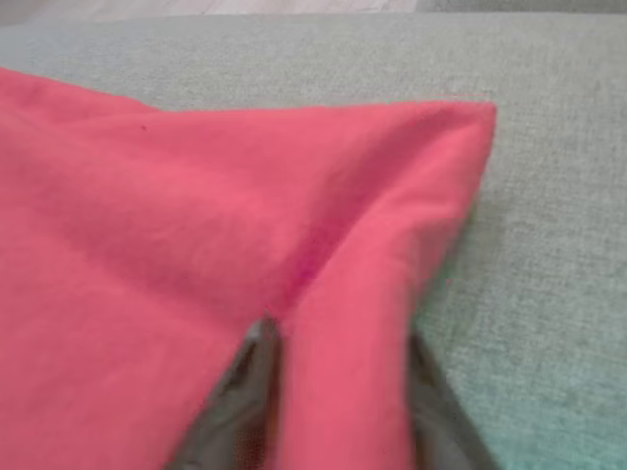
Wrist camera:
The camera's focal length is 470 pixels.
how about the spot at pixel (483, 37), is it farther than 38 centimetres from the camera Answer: no
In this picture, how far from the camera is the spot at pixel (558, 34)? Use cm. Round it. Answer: approx. 18 centimetres
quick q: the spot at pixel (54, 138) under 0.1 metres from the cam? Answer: no
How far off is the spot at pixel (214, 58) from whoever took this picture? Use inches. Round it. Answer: approx. 9 inches
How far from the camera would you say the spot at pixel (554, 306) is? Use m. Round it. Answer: approx. 0.10 metres
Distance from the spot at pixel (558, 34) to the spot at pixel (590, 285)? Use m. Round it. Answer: approx. 0.12 metres
